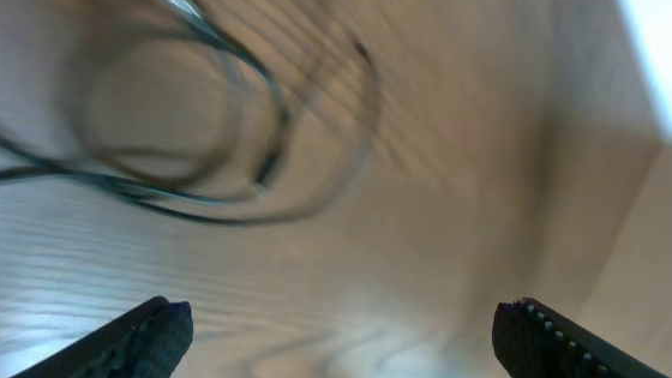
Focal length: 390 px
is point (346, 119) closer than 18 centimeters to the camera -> No.
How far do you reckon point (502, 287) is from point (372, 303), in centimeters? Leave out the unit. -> 30.3
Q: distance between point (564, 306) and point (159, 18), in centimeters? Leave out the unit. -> 96.9
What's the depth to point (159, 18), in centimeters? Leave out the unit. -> 22.0
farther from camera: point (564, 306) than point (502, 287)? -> Yes.
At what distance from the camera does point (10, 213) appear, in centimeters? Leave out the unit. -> 20.9
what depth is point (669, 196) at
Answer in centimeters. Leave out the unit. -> 86.9
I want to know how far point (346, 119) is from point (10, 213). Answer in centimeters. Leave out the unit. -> 22.6
